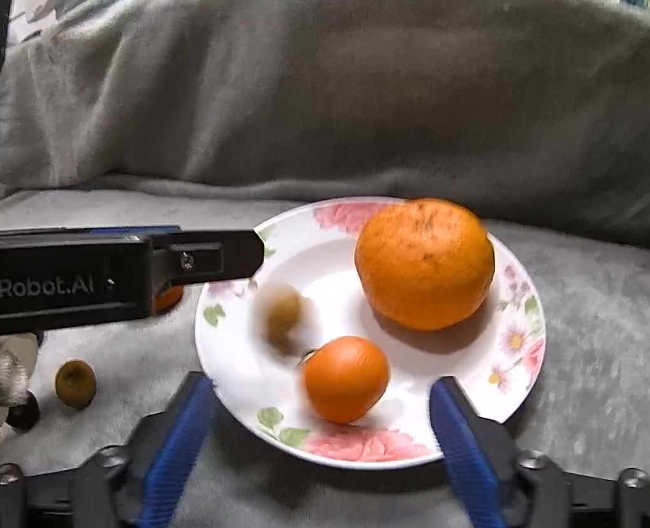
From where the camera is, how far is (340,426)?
0.502 feet

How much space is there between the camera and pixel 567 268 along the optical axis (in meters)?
0.243

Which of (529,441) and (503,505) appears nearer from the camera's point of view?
(503,505)

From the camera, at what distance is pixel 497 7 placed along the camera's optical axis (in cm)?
19.5

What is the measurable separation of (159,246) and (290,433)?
8.9cm

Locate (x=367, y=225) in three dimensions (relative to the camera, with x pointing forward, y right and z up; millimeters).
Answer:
(207, 23, 21)

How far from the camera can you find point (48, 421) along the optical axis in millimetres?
169

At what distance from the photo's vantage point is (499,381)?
0.518 feet

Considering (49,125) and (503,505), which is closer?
(503,505)

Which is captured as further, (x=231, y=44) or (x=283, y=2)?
(x=231, y=44)

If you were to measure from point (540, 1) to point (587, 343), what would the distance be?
220 mm

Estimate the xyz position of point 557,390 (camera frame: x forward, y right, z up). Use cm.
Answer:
(17.2, 12.5, -6.6)

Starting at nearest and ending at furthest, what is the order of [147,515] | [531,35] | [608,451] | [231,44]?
[147,515]
[608,451]
[531,35]
[231,44]

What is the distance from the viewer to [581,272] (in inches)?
9.37

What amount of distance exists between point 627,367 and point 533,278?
3.56 inches

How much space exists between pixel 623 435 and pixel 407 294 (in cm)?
14.5

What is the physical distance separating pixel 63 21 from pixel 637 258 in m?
0.551

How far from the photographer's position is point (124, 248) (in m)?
0.080

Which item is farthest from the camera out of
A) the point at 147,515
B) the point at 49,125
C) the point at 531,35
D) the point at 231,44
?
the point at 49,125

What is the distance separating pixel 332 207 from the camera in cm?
25.9

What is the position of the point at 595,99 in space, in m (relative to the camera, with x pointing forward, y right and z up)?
(0.208, 0.191, 0.118)

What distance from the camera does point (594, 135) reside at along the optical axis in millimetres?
223

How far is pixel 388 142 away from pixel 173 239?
21.3cm
